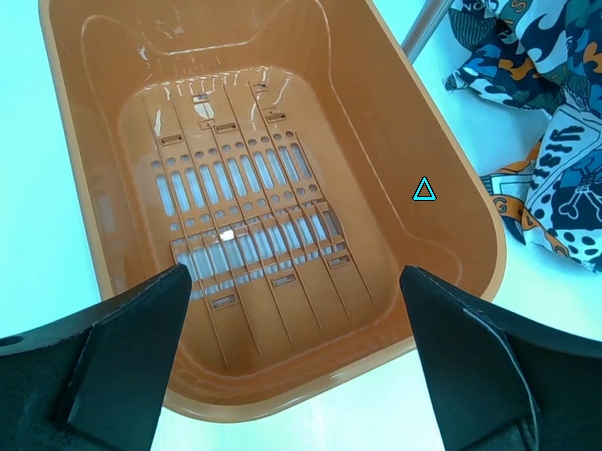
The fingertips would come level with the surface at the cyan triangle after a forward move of 16.3cm.
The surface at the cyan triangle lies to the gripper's right.
